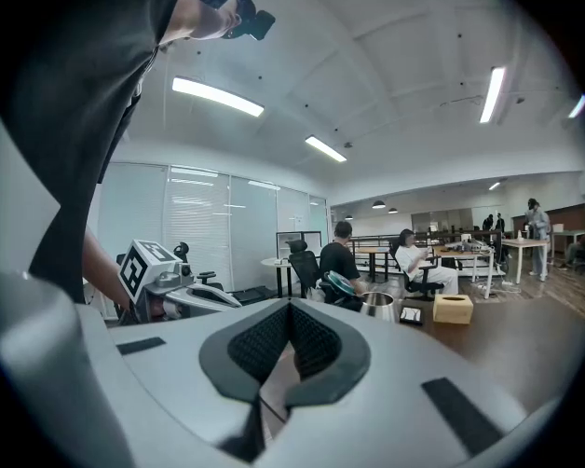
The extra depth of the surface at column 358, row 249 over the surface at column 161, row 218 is 2.04 m.
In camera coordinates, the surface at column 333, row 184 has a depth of 4.47 m.
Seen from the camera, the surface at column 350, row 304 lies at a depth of 0.32 m.
